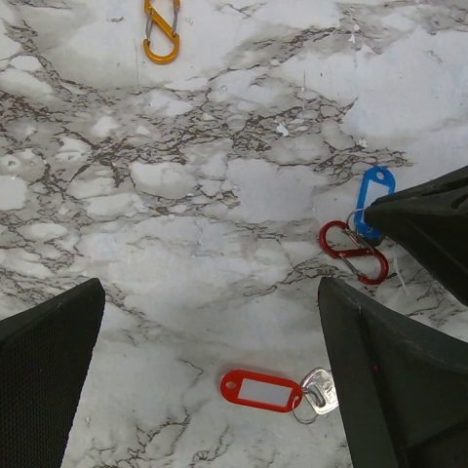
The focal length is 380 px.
Prompt: Suppose a calibration error shifted a marker from the red-tagged key seen at (244, 387) to the blue clip. In which direction is the shift, right or left?
Response: right

Prompt: For a loop over y counting up from 0 in top-left-origin pixel coordinates, which is reached first, the blue clip or the red-tagged key seen at (244, 387)?
Response: the blue clip

Prompt: Is it accurate to tell a viewer of this photo that the red-tagged key seen at (244, 387) sits on the left side of the blue clip?
Response: yes

Prompt: With a gradient filter shading the lower part of the frame, which of the blue clip or the red-tagged key seen at (244, 387) receives heavier shading?
Response: the red-tagged key

